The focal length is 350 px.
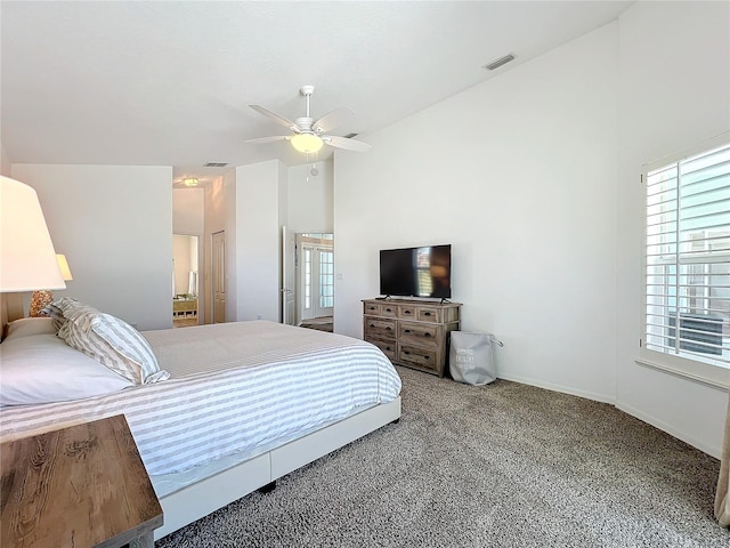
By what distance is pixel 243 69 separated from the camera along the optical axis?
3.24 meters

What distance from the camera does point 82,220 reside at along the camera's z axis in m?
5.44

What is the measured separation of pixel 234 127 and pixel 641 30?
13.9 ft

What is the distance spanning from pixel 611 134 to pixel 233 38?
330 centimetres

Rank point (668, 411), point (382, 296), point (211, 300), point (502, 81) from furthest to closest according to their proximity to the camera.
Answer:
point (211, 300), point (382, 296), point (502, 81), point (668, 411)

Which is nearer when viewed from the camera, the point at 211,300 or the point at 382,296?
the point at 382,296

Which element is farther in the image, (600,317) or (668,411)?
(600,317)

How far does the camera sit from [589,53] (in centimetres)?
320

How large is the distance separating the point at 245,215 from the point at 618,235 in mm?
5386

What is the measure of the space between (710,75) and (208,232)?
7883 millimetres

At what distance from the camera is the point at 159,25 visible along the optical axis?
2650 millimetres

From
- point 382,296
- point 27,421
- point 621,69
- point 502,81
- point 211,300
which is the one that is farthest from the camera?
point 211,300

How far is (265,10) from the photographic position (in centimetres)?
257

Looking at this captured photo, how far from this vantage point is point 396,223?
493 cm

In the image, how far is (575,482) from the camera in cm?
191

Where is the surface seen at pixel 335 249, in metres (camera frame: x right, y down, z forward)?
(-0.48, -0.41, 5.82)

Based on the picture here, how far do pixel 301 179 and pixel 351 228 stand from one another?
1634mm

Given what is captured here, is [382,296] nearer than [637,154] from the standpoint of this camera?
No

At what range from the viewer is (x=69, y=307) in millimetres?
2129

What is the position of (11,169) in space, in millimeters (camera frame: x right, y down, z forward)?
(-5251, -1552, 5211)

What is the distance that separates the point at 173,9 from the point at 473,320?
3910mm

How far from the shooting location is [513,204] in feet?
12.2

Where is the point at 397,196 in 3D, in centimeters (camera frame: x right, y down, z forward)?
(46, -108, 492)
